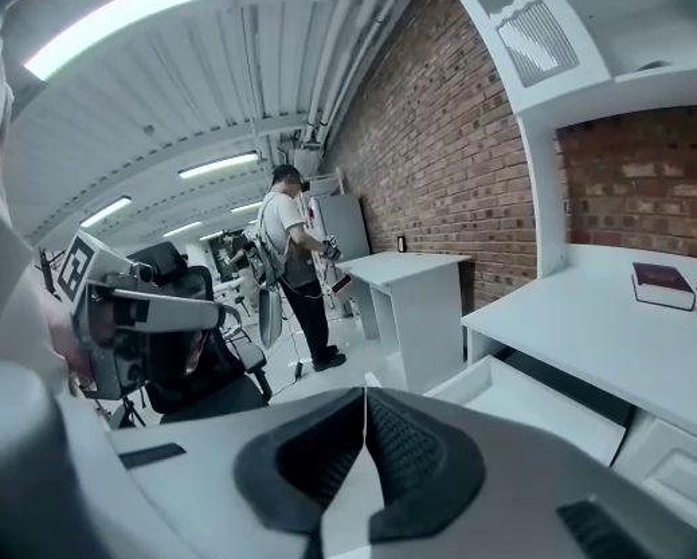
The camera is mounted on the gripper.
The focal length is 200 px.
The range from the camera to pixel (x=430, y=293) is 1073 mm.
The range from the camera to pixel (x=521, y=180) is 687 mm.
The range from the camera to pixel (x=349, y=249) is 2445 mm.
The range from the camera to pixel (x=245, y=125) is 2388 mm.
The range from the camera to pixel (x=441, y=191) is 1207 mm.
